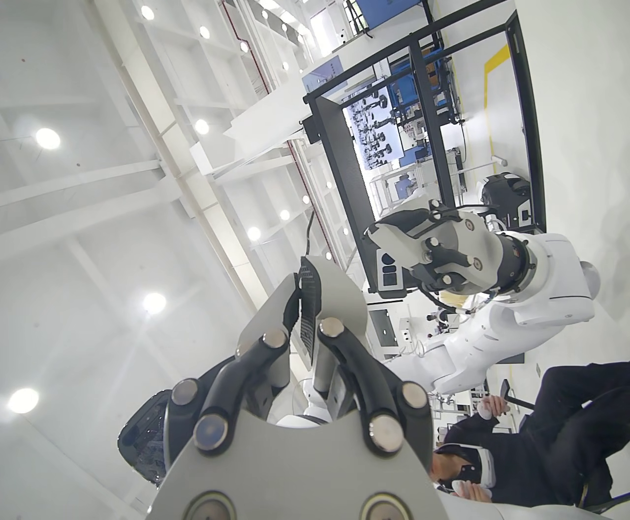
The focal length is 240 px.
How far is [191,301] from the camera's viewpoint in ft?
9.646

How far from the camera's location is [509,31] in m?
0.706

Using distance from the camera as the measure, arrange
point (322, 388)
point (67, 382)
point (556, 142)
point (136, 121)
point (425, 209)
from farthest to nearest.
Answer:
point (136, 121), point (67, 382), point (556, 142), point (425, 209), point (322, 388)

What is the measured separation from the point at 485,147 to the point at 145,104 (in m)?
3.927

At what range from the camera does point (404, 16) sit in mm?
2742

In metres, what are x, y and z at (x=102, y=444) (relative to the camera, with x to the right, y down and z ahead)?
(-1.921, 1.763, 2.095)

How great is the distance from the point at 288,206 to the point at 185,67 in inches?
99.43

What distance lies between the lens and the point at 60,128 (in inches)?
87.00

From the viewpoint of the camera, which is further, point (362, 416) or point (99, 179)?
point (99, 179)

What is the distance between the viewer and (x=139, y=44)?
2425 millimetres

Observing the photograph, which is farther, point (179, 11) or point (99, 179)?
point (179, 11)

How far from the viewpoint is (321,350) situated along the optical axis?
86mm

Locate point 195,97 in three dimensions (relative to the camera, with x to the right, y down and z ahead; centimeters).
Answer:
(-155.9, -222.9, 321.0)

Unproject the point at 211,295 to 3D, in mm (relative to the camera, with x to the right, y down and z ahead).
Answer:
(-1259, 519, 3152)

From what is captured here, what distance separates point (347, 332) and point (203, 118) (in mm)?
4014

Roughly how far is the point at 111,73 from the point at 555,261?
411.6 centimetres

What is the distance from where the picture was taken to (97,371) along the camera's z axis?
2.183 m

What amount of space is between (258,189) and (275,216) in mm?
543

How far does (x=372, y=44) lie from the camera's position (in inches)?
117.43

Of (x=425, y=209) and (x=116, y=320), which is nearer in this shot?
(x=425, y=209)

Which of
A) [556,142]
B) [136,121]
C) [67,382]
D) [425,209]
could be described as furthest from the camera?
[136,121]

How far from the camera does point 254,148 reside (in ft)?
10.176

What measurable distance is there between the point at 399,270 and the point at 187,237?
10.515 feet
